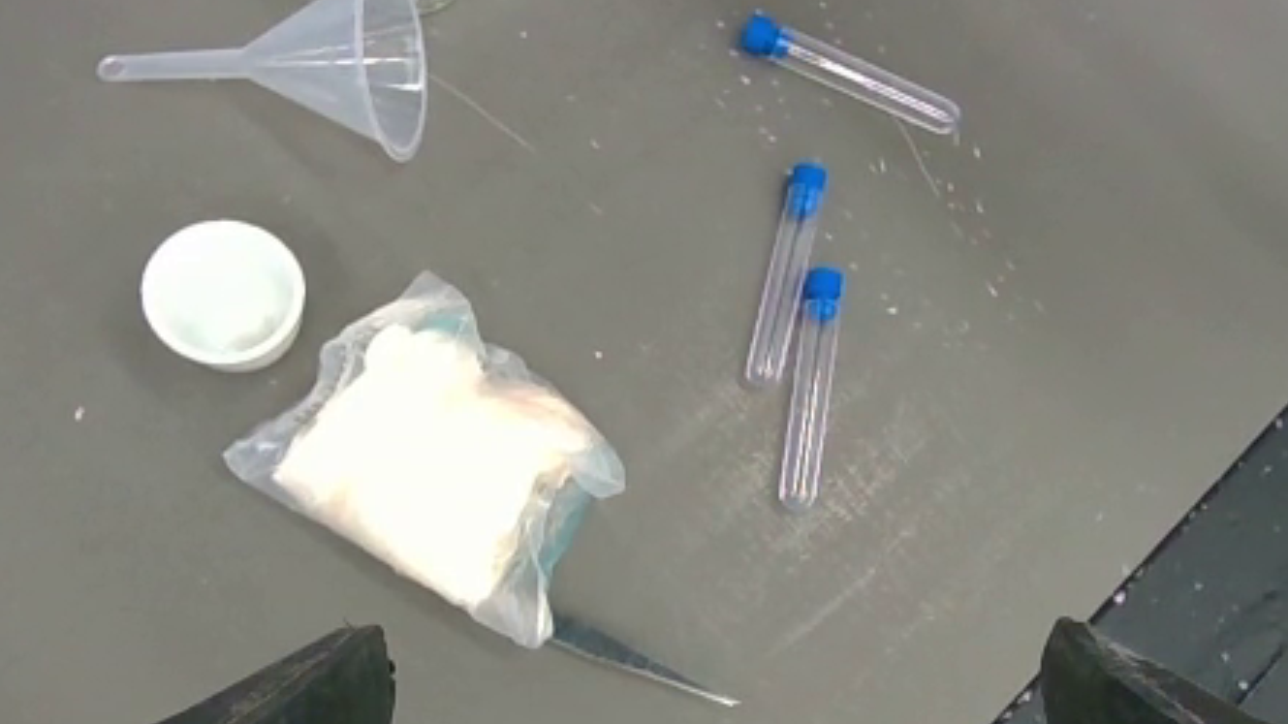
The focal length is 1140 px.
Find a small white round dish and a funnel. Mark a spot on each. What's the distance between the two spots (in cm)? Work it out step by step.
Small white round dish: at (219, 289), depth: about 34.4 cm
Funnel: at (344, 56), depth: about 34.2 cm
Difference across the image: about 8.0 cm
Depth difference = 34.4 - 34.2 = 0.2 cm
Distance = sqrt(difference across the image^2 + depth difference^2) = sqrt(8.0^2 + 0.2^2) = 8.0 cm
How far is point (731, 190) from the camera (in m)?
0.42
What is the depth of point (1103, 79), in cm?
45.6
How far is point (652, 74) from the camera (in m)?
0.42
